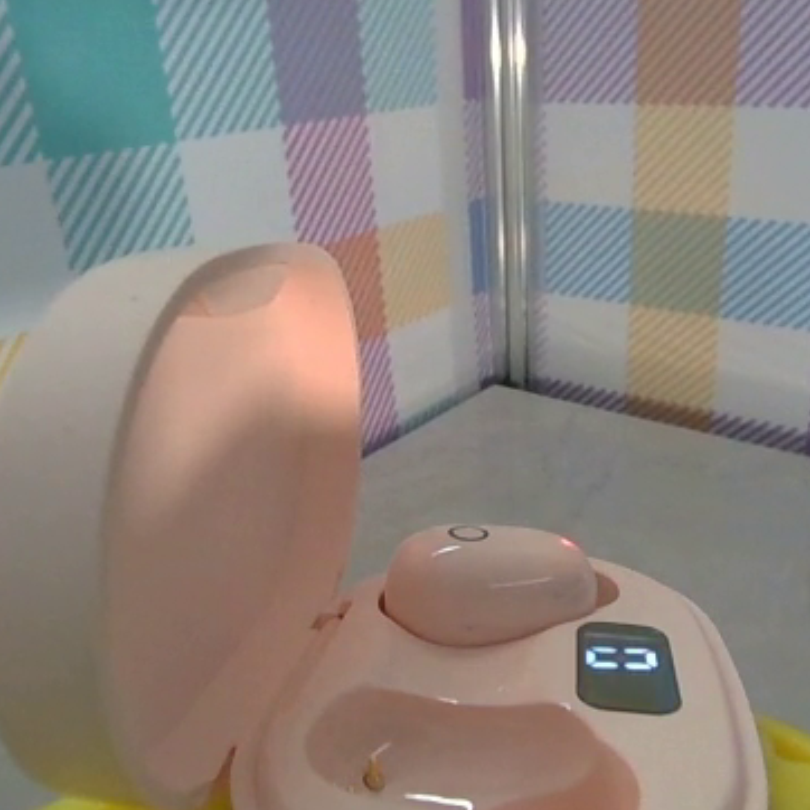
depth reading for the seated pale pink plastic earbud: 0.082 meters
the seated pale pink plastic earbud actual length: 0.020 meters
